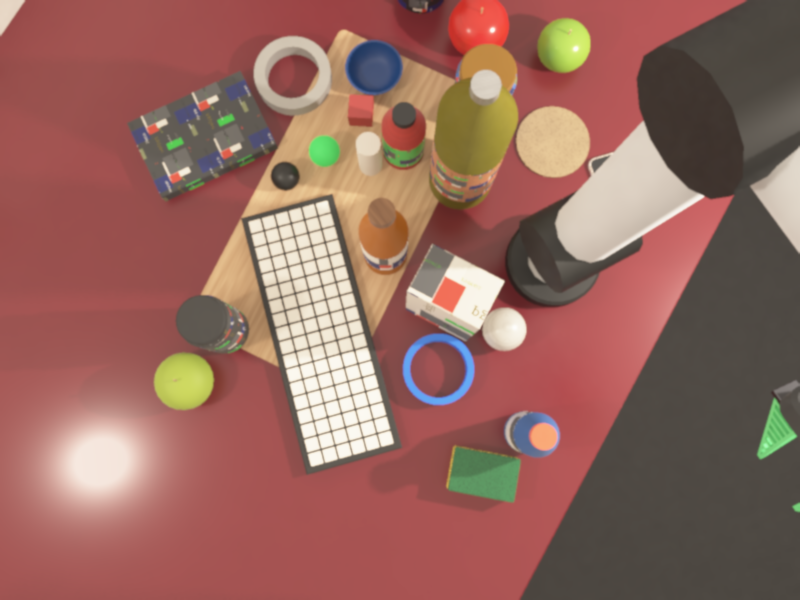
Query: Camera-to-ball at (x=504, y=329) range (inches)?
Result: 37.3in
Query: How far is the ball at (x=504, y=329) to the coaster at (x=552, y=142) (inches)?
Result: 11.2in
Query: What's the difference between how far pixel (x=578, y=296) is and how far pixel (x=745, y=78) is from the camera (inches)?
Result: 23.4in
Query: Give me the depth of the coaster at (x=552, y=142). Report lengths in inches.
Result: 40.7in
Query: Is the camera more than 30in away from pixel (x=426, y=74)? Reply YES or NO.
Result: YES
